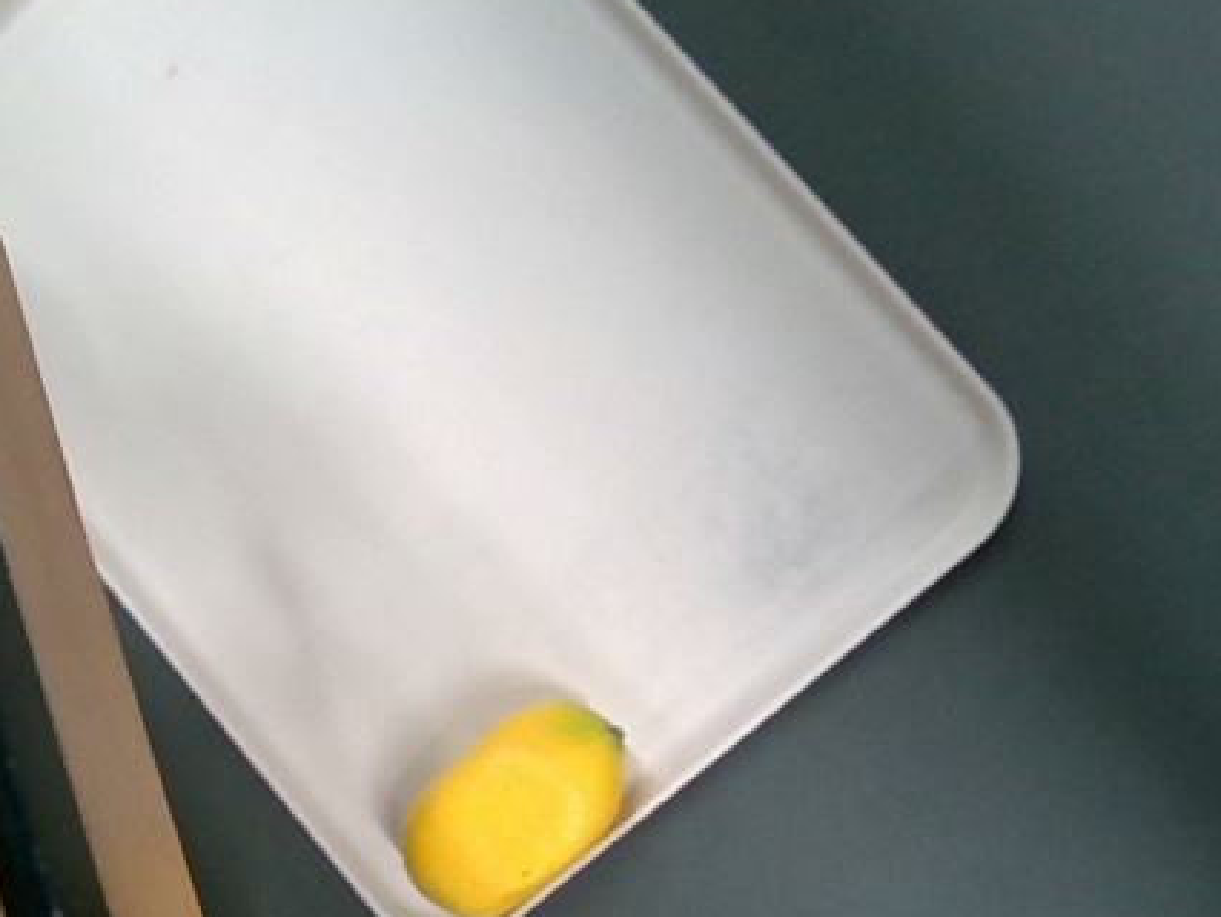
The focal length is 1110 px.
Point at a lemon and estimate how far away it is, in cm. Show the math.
Pixel: (531, 795)
Edge pixels: (421, 890), (613, 726)
Size in the image = sqrt((613 - 421)**2 + (890 - 726)**2) = 253 px
Physical size ~ 8.2 cm
Depth = focal length * physical size / size in the image = 1110 * 8.2 / 253 = 36.0 cm
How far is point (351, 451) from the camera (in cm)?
39.4
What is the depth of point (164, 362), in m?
0.404
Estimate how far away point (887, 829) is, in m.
0.371
